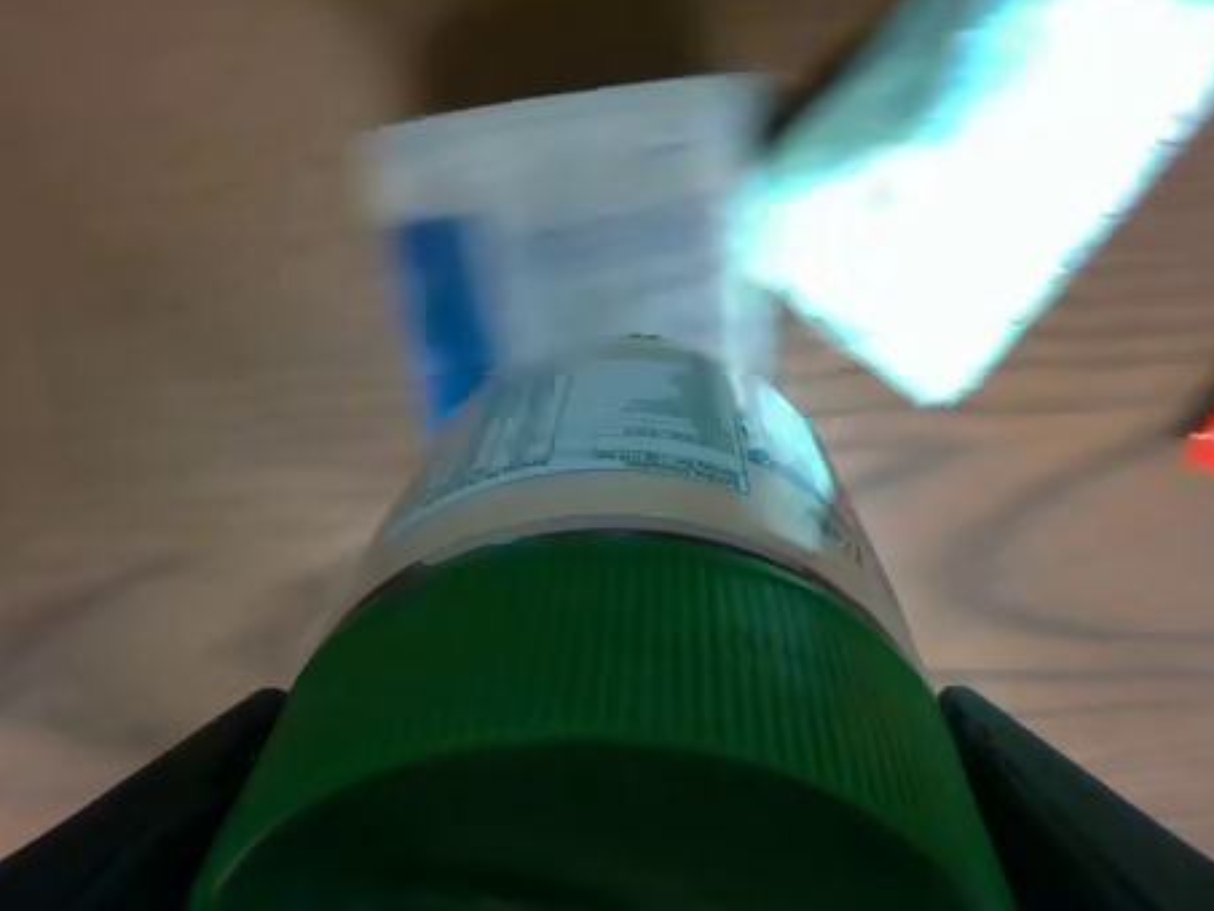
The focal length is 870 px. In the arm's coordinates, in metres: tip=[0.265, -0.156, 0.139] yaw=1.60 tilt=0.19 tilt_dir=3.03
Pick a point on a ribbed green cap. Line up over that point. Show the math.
Ribbed green cap: at (607, 724)
Spot straight below the gripper: (586, 409)
Error right in the picture ≈ 0.000 m
Error up in the picture ≈ 0.022 m (measured parallel to the ground, though from here the point appears below the landing spot)
Picture right, in the arm's axes = (cos(yaw), sin(yaw)) = (cos(1.60), sin(1.60)) = (-0.029, 1.000)
Picture up, in the arm's axes = (-sin(yaw), cos(yaw)) = (-1.000, -0.029)
Move = error right · picture right + error up · picture up = 0.000 · (-0.029, 1.000) + 0.022 · (-1.000, -0.029) = (-0.022, -0.001) m
Goal = tip + move = (0.265, -0.156) + (-0.022, -0.001) = (0.243, -0.157) m
Distance to move = √((-0.022)² + (-0.001)²) = 0.022 m
Already lined up (within 0.02 m)? 0.022 ≥ 0.02, so no
